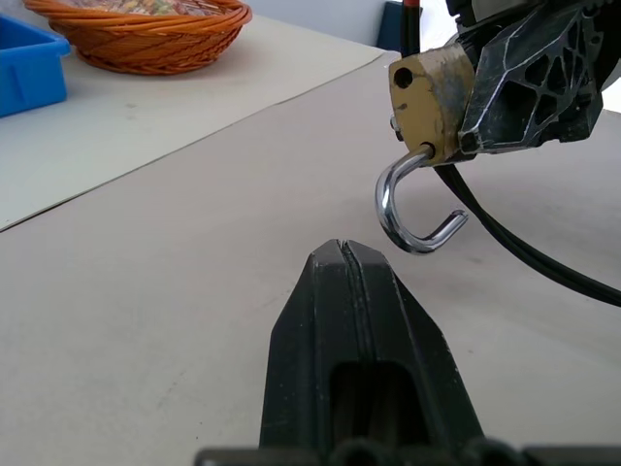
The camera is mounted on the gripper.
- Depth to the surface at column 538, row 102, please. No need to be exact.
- 9 centimetres.
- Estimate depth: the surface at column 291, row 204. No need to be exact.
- 29 centimetres.
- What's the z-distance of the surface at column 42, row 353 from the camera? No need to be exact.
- 18 centimetres.
